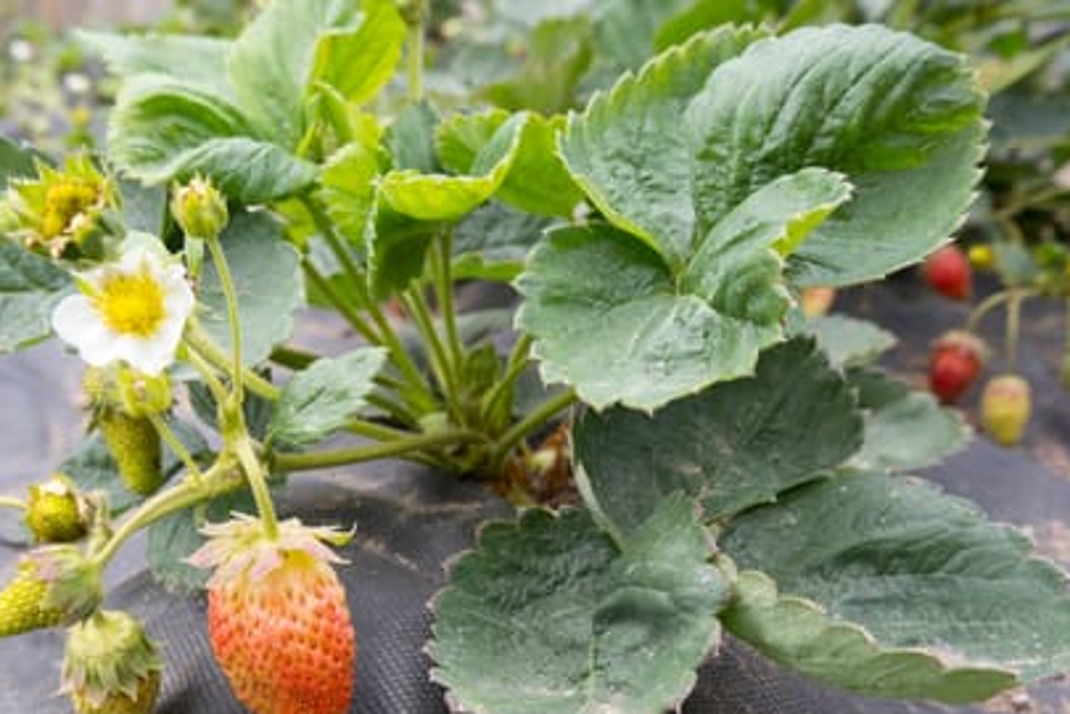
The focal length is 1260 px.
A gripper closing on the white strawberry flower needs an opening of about 23 millimeters.
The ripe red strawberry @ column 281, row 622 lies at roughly 231 millimeters from the camera.
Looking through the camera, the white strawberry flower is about 216 millimeters away.
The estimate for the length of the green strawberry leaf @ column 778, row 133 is 82 millimeters.
